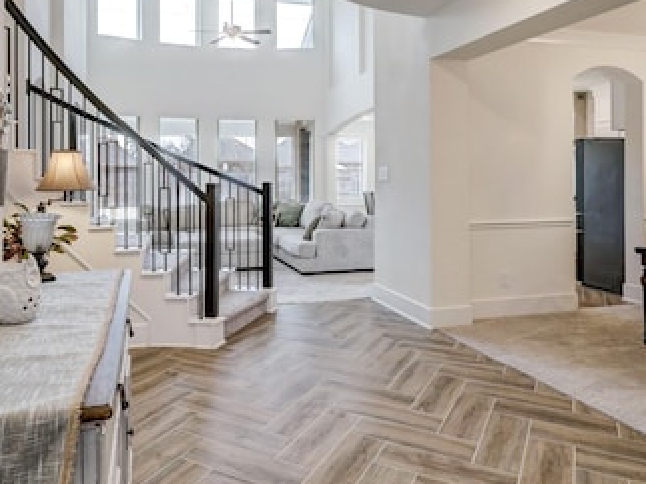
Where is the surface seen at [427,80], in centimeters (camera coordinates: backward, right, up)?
(-424, 89, 141)

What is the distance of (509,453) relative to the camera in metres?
2.56

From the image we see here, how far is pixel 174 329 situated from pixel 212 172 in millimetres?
1251

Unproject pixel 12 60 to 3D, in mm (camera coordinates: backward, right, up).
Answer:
(-2821, -1925, 1125)

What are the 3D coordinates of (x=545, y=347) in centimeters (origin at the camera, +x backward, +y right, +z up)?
(-403, 163, -74)

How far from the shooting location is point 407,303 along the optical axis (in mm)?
4726

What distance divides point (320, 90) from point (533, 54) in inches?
210

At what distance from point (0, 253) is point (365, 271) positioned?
546cm

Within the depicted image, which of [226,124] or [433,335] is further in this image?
[226,124]

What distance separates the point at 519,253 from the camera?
486 centimetres

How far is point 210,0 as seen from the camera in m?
8.76

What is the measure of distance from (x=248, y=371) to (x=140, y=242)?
52.5 inches

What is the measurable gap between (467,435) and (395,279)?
90.8 inches

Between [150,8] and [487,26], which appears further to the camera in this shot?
[150,8]

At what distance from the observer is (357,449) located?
8.32 feet

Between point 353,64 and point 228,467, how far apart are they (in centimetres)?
704

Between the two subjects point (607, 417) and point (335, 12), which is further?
point (335, 12)

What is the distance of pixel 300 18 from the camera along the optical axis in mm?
9345

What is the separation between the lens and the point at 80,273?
2.22 m

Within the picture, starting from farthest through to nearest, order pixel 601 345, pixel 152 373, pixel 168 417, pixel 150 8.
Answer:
pixel 150 8 > pixel 601 345 > pixel 152 373 > pixel 168 417

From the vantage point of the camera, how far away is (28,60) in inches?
125

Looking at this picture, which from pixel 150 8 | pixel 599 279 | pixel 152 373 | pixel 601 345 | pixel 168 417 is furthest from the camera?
pixel 150 8

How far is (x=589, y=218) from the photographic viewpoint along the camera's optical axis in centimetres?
616
